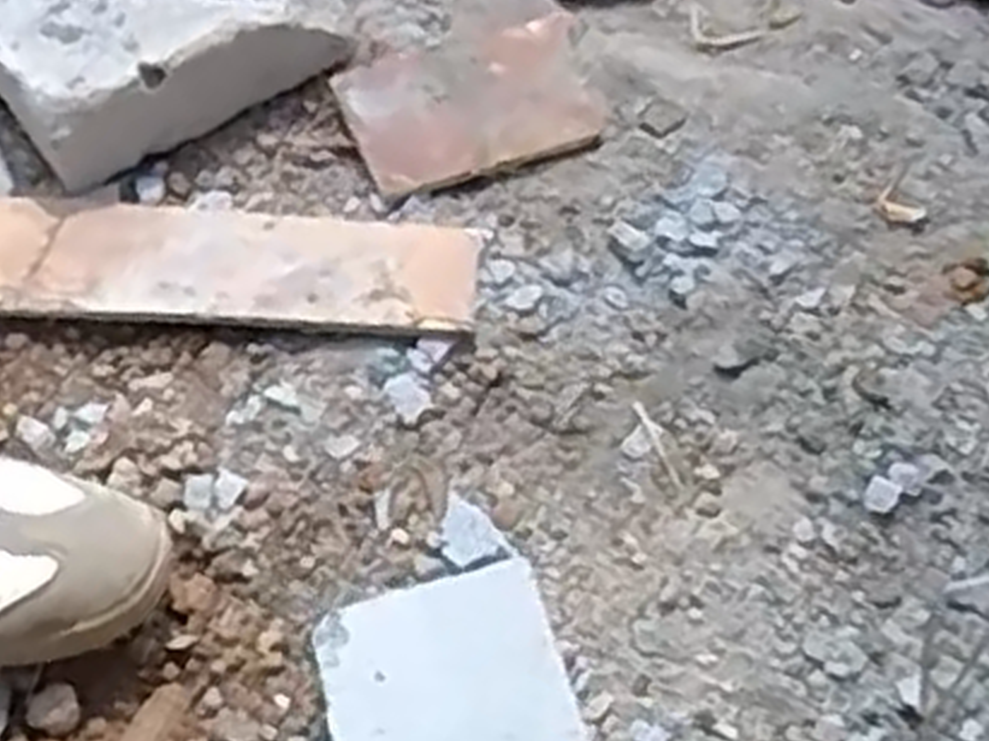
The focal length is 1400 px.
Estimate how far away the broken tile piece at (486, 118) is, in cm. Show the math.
Opposite edges: (352, 140), (584, 77)
Physical span ≈ 14.8 cm
Span in the image = sqrt((584 - 352)^2 + (140 - 77)^2) = 240 px
Depth = focal length * physical span / span in the image = 1400 * 14.8 / 240 = 86.3 cm
